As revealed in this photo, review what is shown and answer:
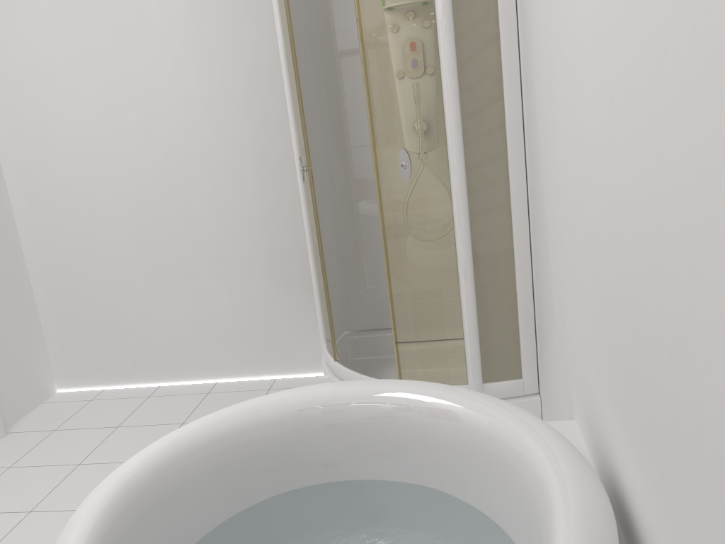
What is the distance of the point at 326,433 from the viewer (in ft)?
4.99

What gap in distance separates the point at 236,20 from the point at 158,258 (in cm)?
126

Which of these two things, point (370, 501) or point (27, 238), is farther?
point (27, 238)

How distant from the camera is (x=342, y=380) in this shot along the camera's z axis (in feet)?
8.70

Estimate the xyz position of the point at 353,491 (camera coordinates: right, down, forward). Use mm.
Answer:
(-21, 520, 1486)

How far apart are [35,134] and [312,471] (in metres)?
2.58

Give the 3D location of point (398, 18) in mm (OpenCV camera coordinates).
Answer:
(115, -818, 2024)

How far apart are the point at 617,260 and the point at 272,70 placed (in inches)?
91.8

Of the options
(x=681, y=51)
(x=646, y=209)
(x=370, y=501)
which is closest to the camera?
(x=681, y=51)

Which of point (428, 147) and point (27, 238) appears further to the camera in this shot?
point (27, 238)

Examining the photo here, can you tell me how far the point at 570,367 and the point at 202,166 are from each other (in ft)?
7.19

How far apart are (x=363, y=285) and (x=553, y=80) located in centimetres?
183

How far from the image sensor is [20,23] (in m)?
3.09

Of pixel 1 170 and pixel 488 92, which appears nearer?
pixel 488 92

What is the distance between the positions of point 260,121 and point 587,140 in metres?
2.15

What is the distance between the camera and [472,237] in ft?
7.10

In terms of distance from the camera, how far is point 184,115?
122 inches

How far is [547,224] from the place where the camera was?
1756 millimetres

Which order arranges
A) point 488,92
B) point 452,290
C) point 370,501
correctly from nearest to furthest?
point 370,501
point 488,92
point 452,290

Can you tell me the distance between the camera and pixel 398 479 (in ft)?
4.94

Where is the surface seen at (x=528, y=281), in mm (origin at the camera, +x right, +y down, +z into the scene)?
(581, 33, 2197)

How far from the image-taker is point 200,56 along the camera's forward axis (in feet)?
9.90

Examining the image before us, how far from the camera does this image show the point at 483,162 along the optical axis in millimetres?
2100
